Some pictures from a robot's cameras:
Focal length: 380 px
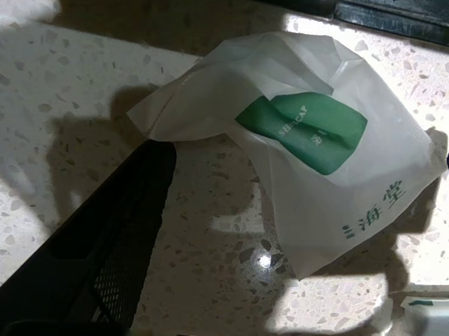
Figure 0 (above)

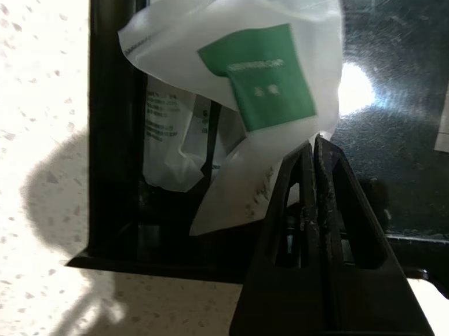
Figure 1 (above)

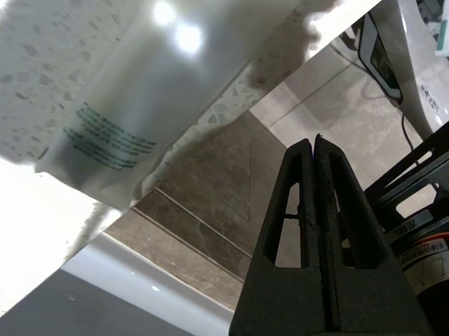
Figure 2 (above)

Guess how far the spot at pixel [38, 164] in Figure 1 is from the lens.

7.1 inches

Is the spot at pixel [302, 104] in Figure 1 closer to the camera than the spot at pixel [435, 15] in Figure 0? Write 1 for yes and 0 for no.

0

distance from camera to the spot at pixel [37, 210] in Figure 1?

7.3 inches

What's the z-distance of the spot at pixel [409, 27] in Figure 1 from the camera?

5.6 inches

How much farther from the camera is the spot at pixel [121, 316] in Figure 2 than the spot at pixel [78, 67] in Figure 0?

19.4 inches

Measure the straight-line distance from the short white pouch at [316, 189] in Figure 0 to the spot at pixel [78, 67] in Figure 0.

3.4 inches

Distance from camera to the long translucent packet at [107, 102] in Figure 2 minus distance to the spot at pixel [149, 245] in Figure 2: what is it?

-17.3 inches

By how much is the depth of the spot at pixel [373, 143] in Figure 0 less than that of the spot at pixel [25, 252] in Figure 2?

3.3 inches

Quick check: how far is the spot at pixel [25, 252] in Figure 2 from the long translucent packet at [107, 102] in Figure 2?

4.0 inches

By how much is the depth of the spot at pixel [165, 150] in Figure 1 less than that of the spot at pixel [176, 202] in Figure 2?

17.2 inches

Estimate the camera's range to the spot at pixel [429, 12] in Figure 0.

4.3 inches

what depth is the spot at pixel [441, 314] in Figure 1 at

6.5 inches

